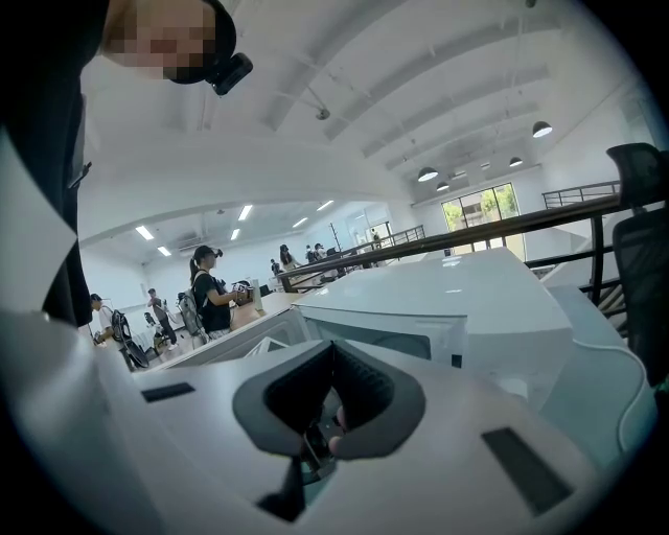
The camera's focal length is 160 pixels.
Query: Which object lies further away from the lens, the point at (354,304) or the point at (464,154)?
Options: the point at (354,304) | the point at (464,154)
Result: the point at (464,154)
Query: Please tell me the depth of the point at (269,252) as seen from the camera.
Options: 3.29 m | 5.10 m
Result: 5.10 m
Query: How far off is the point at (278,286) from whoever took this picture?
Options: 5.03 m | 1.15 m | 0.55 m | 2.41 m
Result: 5.03 m
